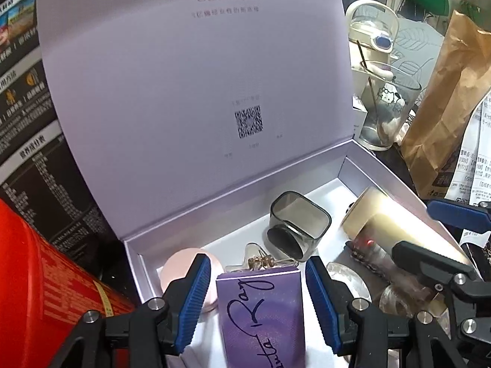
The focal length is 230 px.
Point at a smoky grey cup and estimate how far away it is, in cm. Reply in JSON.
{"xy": [300, 224], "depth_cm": 16.3}
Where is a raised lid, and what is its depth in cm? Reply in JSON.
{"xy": [189, 78], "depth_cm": 11.4}
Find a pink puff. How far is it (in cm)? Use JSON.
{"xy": [181, 265], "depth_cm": 16.2}
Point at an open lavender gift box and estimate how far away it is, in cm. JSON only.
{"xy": [353, 171], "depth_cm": 22.1}
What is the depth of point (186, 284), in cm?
9.0
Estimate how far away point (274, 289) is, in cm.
12.5
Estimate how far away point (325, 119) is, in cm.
17.7
